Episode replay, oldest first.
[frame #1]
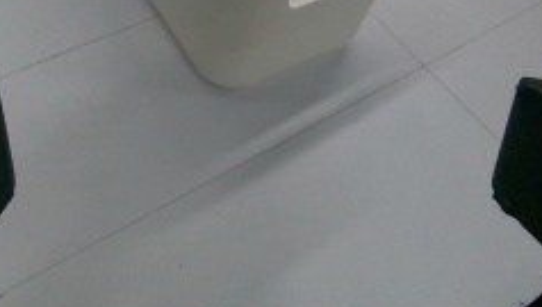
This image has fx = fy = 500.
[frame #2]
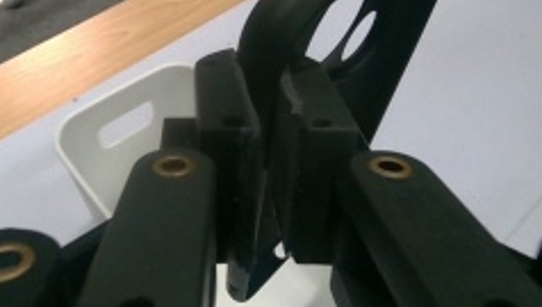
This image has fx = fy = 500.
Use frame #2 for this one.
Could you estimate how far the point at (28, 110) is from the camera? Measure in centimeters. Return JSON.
{"value_cm": 40.6}
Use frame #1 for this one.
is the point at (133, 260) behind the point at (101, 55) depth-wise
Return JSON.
{"value": false}
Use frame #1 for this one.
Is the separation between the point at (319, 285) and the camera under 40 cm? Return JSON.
{"value": true}
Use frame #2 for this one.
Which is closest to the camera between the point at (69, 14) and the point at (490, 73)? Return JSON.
{"value": "point at (490, 73)"}
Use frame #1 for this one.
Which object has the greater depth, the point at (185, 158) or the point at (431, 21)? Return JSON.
{"value": "point at (431, 21)"}
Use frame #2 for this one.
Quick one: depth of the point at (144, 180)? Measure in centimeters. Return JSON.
{"value_cm": 7.7}
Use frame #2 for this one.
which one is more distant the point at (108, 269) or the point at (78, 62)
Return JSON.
{"value": "point at (78, 62)"}
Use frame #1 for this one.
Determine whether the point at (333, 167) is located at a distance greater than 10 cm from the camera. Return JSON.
{"value": true}
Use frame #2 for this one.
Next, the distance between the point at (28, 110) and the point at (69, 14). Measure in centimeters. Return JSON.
{"value_cm": 111.3}
